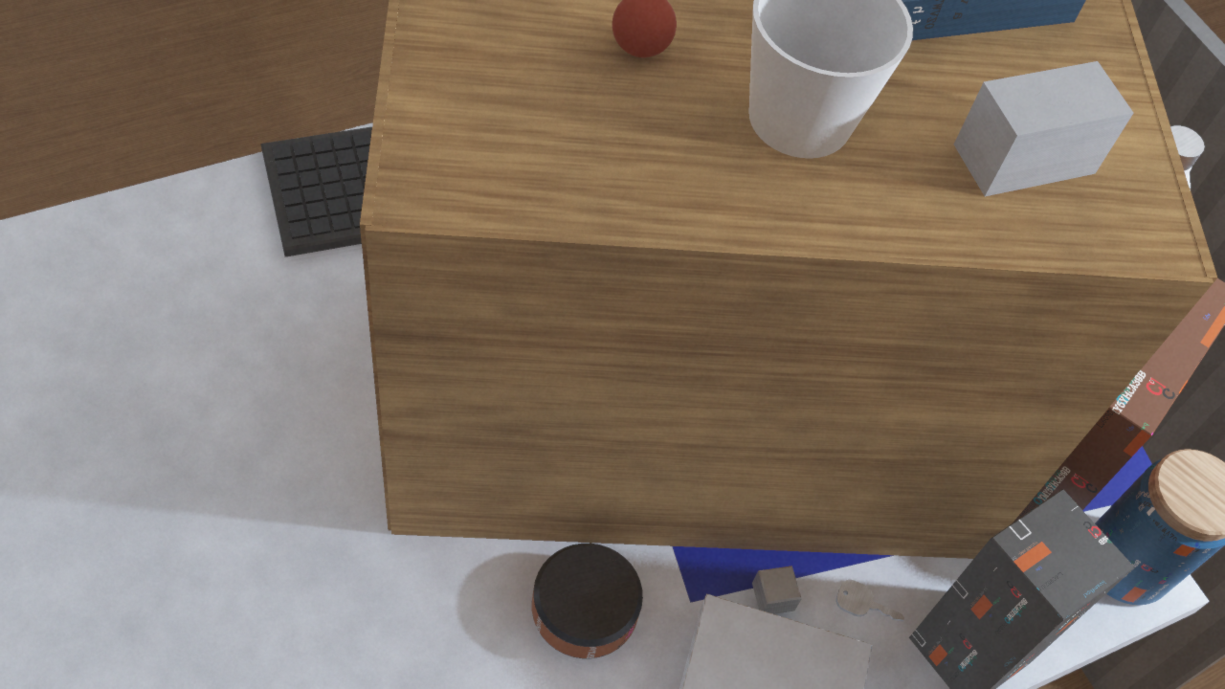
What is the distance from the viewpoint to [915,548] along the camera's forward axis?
1082 mm

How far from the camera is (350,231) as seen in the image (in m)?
1.199

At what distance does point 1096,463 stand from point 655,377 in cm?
36.9

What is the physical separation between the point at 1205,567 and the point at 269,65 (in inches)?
64.11

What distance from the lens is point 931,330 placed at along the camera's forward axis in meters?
0.809

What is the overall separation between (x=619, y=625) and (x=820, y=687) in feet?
0.519

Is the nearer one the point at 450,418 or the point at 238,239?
the point at 450,418

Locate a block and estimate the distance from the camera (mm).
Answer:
(1041,127), 745 mm

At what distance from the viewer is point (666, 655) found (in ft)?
3.364

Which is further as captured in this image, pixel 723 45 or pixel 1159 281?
pixel 723 45

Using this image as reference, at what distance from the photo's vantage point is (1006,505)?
1.015 meters

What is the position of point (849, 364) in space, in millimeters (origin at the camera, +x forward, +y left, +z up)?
(841, -152, -13)

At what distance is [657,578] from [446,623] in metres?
0.172

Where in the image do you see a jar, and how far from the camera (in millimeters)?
(1168, 523), 991 millimeters

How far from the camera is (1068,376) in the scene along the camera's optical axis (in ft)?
2.804

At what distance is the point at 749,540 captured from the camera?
3.501 feet

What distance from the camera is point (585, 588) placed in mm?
1012

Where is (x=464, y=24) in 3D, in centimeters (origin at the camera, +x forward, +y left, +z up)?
(81.8, 9.2, 20.0)
